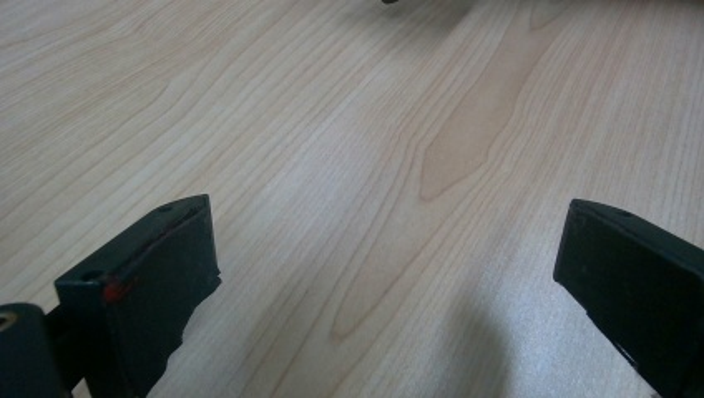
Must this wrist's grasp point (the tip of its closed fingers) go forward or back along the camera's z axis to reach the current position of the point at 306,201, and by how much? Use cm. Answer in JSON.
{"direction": "forward", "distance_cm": 2.2}

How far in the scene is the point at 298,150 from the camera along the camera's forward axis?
0.490 ft

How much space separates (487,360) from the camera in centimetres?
10.7

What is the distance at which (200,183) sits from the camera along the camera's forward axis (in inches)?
5.52

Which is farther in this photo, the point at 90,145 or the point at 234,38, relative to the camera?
the point at 234,38

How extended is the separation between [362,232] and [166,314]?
0.238 feet

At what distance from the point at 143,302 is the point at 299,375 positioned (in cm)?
5.8

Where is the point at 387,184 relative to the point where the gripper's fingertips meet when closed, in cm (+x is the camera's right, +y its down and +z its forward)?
(0.4, -1.3, 2.6)

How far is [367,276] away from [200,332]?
55 mm

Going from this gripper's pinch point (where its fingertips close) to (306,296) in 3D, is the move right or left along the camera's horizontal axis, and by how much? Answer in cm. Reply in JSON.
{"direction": "left", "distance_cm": 2.4}

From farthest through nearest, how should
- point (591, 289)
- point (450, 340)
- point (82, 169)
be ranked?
point (82, 169), point (450, 340), point (591, 289)

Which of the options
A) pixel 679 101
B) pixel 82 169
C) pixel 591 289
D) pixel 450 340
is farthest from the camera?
pixel 679 101

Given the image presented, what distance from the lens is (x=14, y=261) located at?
0.123 m

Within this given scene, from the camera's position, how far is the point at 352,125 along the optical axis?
0.156 metres

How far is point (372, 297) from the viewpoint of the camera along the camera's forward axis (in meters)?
0.117

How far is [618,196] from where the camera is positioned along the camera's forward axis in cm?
13.7

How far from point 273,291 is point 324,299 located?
1.7 cm

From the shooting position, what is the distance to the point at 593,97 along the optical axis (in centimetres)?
16.6

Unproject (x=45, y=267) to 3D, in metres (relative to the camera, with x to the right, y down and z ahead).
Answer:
(-0.104, 0.023, 0.122)

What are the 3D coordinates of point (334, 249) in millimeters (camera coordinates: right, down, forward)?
(-6, 17, 126)

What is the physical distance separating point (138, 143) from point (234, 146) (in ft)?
0.135

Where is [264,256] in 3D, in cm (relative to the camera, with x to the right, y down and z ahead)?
(-3.0, 2.0, 12.4)

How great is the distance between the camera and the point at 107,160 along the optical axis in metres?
0.146

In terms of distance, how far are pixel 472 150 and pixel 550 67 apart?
7.2 centimetres

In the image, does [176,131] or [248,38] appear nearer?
[176,131]

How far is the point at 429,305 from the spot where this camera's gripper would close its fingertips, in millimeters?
31

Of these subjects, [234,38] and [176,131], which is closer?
[176,131]
